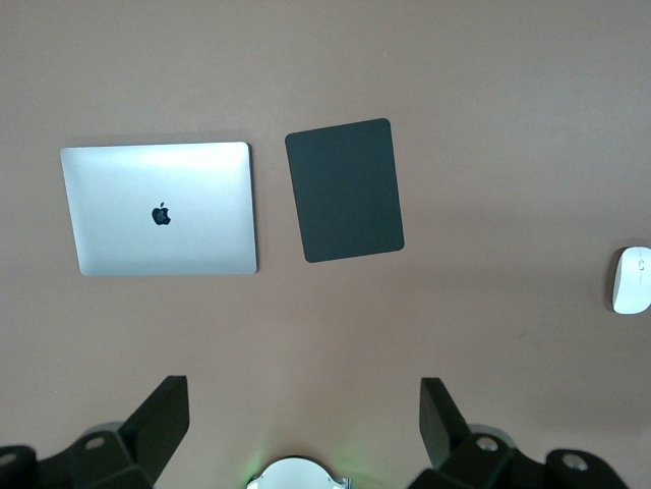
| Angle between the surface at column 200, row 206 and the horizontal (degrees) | 0 |
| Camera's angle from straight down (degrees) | 12 |
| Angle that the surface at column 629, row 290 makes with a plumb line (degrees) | 83 |
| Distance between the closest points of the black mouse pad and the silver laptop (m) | 0.057 |
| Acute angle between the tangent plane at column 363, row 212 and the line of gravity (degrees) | 89 |
